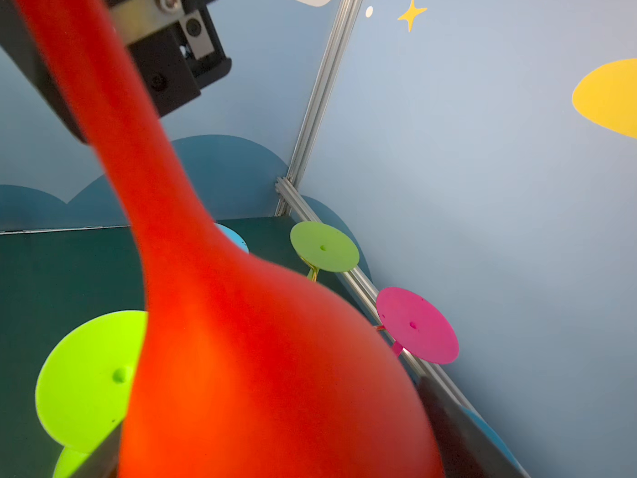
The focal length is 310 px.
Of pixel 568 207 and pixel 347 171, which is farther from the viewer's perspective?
pixel 347 171

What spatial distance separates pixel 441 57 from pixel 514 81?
13.4cm

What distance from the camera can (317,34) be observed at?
698mm

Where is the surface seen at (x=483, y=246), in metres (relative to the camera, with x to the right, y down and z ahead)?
(0.262, 0.010, 0.530)

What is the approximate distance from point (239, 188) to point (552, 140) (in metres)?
0.657

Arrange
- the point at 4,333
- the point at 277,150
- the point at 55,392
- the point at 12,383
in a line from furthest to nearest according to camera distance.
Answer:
the point at 277,150
the point at 4,333
the point at 12,383
the point at 55,392

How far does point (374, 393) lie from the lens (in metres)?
0.066

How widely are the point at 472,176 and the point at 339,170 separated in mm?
323

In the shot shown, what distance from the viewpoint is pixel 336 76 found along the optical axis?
0.756 meters

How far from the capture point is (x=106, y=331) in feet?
0.582

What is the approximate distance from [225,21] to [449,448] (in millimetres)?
715

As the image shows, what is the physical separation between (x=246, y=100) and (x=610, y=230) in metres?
0.668

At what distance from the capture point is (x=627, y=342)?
41.6cm

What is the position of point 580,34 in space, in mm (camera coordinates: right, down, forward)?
(329, -243, 412)

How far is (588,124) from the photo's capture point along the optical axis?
41.7cm

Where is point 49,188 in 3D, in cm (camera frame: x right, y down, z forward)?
(-56.9, -10.0, 58.9)

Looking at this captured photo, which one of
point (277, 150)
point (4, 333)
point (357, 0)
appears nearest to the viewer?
point (4, 333)

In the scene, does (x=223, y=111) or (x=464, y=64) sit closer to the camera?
(x=464, y=64)

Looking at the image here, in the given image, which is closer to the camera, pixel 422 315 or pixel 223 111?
pixel 422 315

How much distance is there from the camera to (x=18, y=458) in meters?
0.340

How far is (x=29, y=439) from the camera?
35.4 centimetres

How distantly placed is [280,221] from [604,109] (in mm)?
684

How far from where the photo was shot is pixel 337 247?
33.8cm
